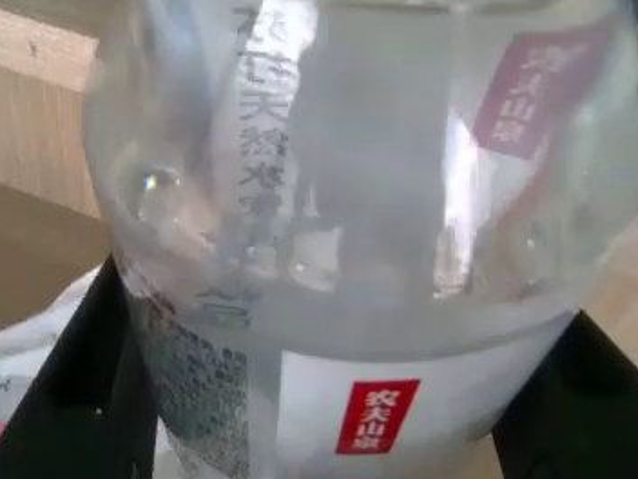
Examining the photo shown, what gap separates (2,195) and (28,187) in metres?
0.025

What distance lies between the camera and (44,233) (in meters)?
0.480

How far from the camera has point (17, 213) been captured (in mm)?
489

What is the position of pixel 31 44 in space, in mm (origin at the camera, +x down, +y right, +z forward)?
(-76, -113, 221)

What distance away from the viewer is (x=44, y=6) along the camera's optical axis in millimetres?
228

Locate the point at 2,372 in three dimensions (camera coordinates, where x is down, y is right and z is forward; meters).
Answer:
(0.075, -0.178, 0.313)

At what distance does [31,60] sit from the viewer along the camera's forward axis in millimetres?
225

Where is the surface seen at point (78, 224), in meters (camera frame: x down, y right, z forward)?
(-0.014, -0.210, 0.497)

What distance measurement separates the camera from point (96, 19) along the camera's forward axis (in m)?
0.229

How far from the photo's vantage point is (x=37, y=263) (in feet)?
1.494

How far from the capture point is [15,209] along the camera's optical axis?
1.608 ft

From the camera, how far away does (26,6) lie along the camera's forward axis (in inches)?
8.83

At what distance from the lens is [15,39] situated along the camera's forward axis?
0.222m
